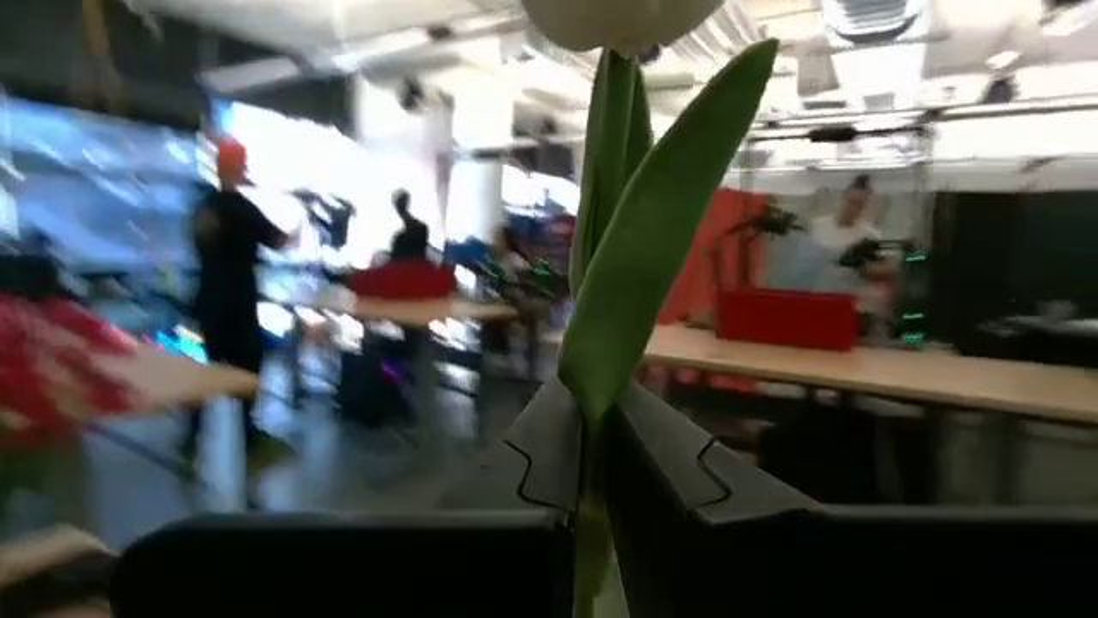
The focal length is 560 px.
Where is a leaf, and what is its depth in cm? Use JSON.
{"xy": [645, 242], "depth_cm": 8.7}
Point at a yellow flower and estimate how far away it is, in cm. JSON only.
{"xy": [627, 26], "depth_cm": 9.0}
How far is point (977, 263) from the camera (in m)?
2.512
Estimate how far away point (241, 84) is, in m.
4.003
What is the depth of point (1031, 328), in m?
2.279
